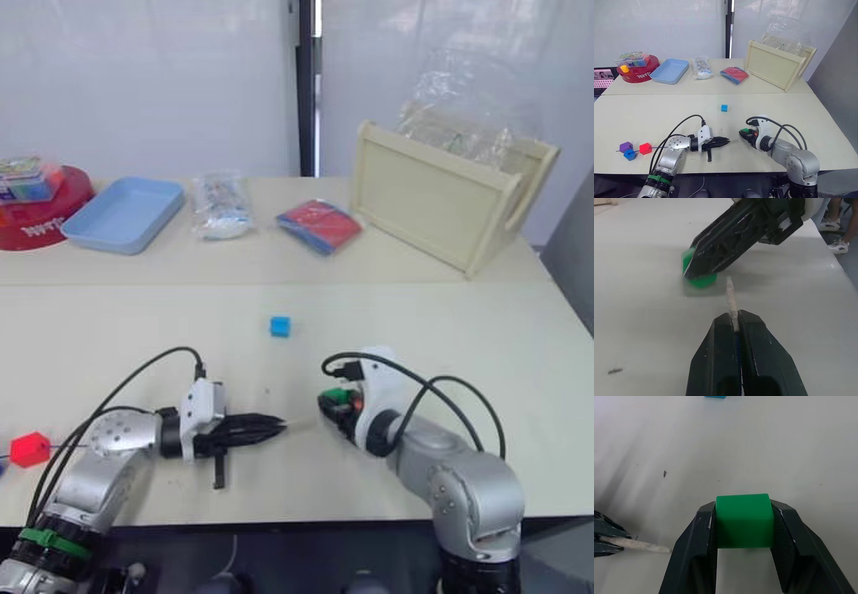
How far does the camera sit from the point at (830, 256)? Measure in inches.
8.6 in
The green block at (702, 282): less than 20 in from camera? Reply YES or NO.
YES
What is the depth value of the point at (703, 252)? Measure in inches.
5.4 in
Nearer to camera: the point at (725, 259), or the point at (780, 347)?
The point at (780, 347)
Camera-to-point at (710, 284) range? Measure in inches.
6.5 in
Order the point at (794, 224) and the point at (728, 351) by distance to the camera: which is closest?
The point at (728, 351)
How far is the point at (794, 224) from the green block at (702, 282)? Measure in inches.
3.4 in
